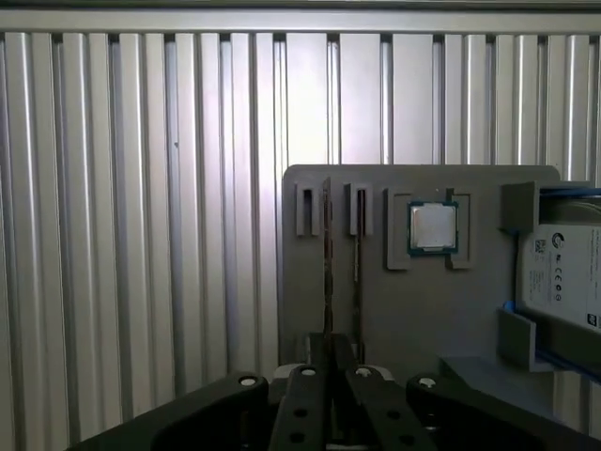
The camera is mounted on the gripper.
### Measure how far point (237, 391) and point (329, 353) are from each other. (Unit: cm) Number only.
4.7

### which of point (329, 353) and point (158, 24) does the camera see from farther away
point (158, 24)

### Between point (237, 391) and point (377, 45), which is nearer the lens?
point (237, 391)

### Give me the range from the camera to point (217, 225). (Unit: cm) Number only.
27.3

